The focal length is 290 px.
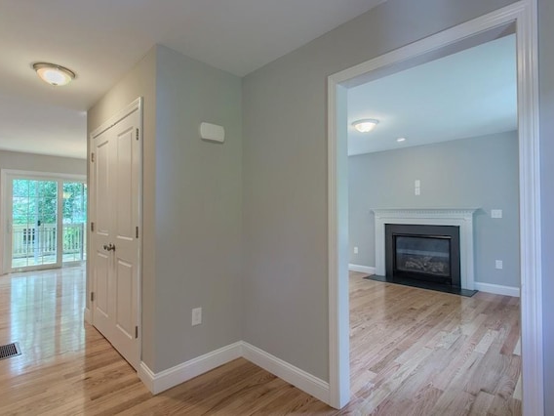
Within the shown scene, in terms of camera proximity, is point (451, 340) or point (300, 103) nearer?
point (300, 103)

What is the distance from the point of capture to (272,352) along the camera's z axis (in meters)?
2.22

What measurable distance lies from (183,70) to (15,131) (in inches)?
155

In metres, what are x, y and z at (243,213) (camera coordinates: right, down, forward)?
(-0.29, 0.05, 2.51)

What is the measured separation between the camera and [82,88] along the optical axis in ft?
8.75

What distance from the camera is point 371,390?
6.60 feet

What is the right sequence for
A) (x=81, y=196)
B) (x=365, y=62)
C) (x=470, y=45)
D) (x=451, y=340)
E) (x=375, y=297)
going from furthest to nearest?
(x=81, y=196) → (x=375, y=297) → (x=451, y=340) → (x=365, y=62) → (x=470, y=45)

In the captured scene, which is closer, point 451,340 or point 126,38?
point 126,38

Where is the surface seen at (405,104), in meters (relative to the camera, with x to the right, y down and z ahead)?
(1.38, -1.11, 3.21)

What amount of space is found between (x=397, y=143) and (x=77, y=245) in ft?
23.2

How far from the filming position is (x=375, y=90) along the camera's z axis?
2.84 meters

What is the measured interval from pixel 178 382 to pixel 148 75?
219 centimetres

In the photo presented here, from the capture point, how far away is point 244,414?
1747 millimetres

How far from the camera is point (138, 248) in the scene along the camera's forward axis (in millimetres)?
2131

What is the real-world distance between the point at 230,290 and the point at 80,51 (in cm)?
212

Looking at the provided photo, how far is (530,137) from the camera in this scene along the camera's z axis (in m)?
1.21

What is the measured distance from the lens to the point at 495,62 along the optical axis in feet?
7.62

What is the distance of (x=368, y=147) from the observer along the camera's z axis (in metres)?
5.35

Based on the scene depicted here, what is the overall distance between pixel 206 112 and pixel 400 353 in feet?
8.44

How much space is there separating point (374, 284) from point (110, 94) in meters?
4.52

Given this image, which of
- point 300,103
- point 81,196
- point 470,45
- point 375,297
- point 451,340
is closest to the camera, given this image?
point 470,45

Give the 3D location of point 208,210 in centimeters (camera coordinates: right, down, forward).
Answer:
(-54, 2, 228)
